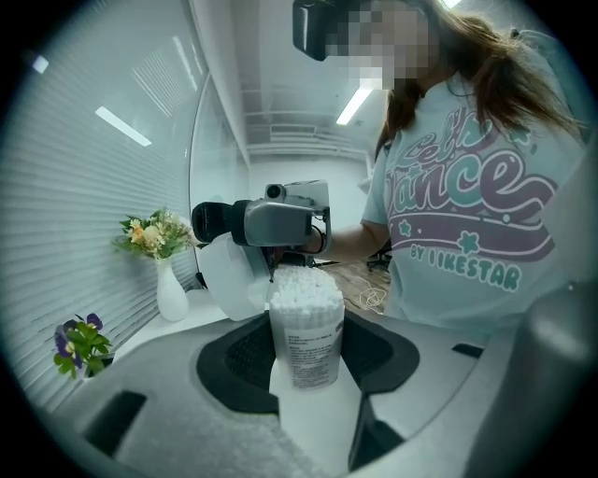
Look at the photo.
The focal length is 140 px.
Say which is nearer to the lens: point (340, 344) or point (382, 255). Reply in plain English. Point (340, 344), I think.
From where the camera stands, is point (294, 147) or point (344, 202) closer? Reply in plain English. Should be point (294, 147).
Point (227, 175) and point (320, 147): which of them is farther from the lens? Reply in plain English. Point (320, 147) is the more distant one.
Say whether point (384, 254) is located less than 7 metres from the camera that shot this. yes
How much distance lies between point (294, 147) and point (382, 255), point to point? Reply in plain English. Close to 2.87 metres.
